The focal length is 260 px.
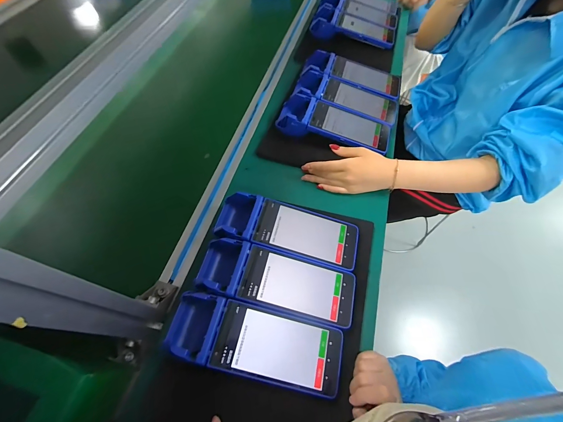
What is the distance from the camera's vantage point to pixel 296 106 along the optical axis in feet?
1.782

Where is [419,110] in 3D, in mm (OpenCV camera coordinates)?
(369, -269, 690)

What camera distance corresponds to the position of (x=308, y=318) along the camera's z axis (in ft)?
1.129

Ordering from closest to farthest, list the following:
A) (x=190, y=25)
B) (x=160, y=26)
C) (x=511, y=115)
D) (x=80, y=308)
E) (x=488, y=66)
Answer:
(x=80, y=308), (x=160, y=26), (x=511, y=115), (x=488, y=66), (x=190, y=25)

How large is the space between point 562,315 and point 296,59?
142.4 cm

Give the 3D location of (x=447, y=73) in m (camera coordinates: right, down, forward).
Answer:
(0.422, -0.350, 0.657)

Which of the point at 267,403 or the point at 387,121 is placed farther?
the point at 387,121

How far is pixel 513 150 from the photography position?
0.454 m

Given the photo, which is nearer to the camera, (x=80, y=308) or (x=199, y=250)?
(x=80, y=308)

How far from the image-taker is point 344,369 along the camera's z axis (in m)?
0.322

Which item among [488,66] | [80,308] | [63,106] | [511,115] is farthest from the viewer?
[488,66]

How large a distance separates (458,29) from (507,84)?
0.647 ft

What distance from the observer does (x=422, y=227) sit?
1260 mm

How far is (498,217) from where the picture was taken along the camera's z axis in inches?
48.74

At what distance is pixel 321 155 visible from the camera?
0.505 meters

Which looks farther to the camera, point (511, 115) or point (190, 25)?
point (190, 25)

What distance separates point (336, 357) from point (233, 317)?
0.140 m

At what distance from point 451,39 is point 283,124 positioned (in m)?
0.476

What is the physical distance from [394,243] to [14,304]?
4.546 ft

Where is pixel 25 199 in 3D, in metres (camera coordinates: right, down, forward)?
(-0.432, -0.020, 0.437)

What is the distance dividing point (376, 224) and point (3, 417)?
0.493 m

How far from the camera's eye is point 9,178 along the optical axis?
10.44 inches

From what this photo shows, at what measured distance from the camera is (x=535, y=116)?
0.438 m
